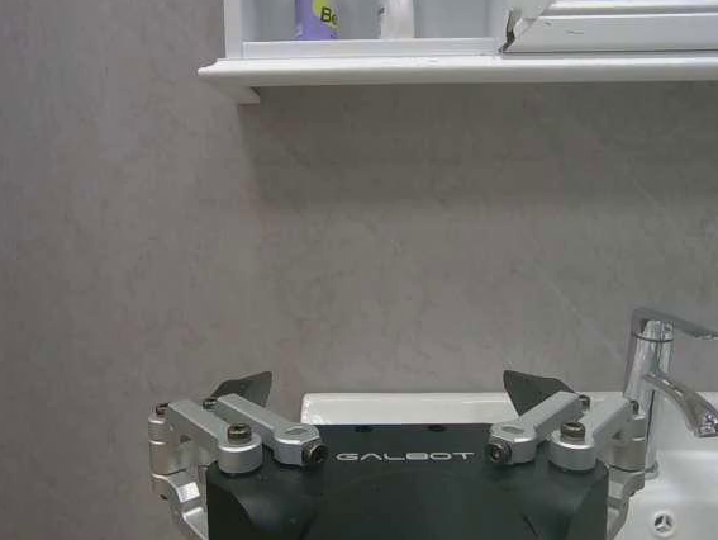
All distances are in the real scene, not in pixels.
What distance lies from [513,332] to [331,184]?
295 mm

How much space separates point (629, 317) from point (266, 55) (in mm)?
526

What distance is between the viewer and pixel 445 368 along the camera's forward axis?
0.643m

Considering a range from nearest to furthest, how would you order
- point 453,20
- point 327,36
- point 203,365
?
point 327,36 < point 453,20 < point 203,365

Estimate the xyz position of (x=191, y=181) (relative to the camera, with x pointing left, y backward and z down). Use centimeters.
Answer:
(20.8, -62.5, -11.0)

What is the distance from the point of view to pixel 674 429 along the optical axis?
24.83 inches

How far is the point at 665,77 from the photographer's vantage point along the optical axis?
0.483m

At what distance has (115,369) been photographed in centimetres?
66.9

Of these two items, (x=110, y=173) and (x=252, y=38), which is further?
(x=110, y=173)

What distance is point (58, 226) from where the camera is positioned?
0.644m

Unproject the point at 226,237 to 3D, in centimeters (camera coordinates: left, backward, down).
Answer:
(16.7, -63.3, -4.1)

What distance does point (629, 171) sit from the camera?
1.953 ft

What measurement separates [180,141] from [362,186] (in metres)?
0.233

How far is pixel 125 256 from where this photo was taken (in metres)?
0.644

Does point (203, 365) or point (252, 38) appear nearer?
point (252, 38)

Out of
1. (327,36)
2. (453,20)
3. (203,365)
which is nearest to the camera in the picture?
(327,36)

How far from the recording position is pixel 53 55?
24.19 inches

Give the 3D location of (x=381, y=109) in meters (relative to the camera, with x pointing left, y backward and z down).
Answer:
(-0.028, -0.598, -0.192)

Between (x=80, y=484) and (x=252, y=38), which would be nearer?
(x=252, y=38)

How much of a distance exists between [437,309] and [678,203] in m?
0.318

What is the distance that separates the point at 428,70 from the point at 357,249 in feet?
0.772

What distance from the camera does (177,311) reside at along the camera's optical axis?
0.651 meters

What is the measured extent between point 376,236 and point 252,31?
270mm
